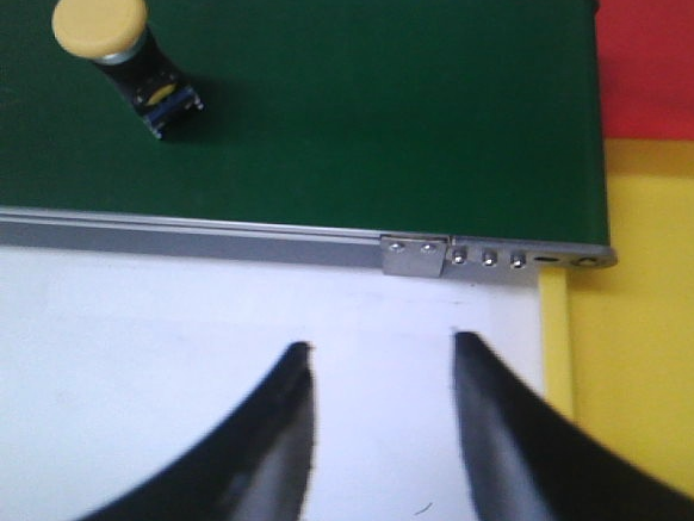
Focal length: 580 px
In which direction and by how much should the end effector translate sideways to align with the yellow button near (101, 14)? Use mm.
left 111 mm
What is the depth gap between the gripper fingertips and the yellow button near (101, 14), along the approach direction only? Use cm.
about 15.1 cm
